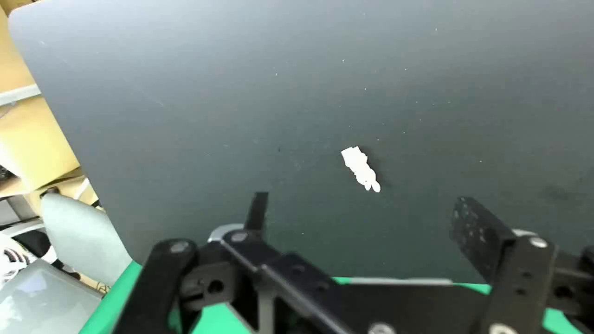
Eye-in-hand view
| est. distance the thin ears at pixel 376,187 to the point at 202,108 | 0.373m |
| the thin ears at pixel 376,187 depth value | 0.659m |
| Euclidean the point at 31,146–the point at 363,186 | 1.560m |
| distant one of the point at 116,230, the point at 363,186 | The point at 116,230 |
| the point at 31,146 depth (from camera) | 1.507m |
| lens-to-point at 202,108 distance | 0.669m |
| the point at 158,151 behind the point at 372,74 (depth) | 0.190m |
